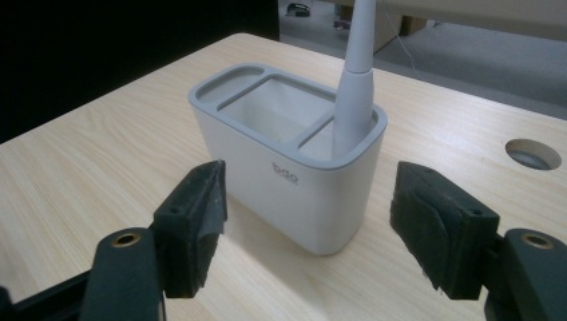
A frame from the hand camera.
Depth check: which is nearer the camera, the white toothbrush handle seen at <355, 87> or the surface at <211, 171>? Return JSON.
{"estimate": "surface at <211, 171>"}
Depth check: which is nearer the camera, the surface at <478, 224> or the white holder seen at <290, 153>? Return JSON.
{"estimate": "surface at <478, 224>"}
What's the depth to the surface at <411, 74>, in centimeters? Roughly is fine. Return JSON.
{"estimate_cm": 177}
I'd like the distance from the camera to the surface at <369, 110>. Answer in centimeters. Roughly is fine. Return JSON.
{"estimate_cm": 18}
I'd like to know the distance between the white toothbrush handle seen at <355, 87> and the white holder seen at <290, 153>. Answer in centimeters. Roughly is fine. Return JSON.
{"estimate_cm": 5}
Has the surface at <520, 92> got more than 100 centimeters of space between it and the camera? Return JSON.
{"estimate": true}
